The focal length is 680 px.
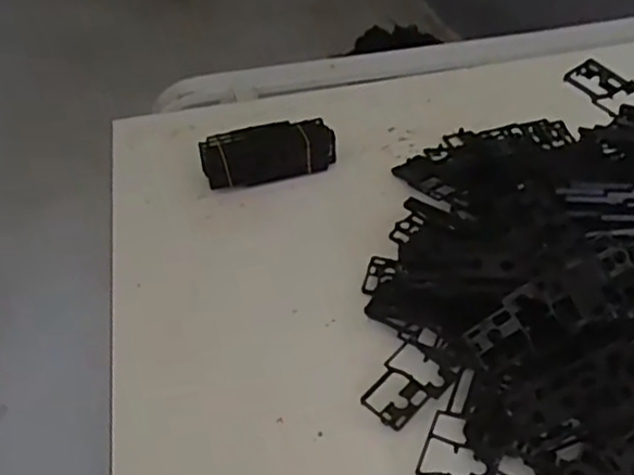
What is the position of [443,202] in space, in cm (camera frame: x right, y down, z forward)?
(11.6, -3.3, 62.9)

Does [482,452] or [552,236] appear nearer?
[482,452]

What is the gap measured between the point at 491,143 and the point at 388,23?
218.1 cm

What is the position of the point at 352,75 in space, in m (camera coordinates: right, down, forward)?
(0.052, -0.241, 1.013)

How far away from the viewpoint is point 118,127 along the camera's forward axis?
0.797 metres

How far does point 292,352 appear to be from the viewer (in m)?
0.537

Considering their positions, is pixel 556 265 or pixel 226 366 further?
pixel 226 366

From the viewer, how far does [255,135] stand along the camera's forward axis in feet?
2.248

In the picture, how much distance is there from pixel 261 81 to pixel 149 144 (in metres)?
0.256

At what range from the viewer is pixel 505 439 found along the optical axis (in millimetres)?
431

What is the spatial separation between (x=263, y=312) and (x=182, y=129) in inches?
13.35

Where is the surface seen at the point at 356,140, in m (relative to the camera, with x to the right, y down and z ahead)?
(0.043, -0.107, 0.750)

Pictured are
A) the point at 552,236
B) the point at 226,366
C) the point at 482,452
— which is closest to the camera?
the point at 482,452

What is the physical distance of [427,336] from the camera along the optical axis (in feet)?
1.650

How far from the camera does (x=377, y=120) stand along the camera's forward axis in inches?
30.69

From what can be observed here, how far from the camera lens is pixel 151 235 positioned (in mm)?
643

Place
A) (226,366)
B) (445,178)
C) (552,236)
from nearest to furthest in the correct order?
(552,236) → (226,366) → (445,178)

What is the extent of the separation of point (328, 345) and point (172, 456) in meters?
0.143

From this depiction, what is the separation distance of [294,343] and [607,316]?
0.754ft

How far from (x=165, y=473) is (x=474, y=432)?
21.4cm

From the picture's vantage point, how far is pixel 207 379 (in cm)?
54.0

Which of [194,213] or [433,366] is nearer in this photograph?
[433,366]

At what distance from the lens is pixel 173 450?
0.478 metres
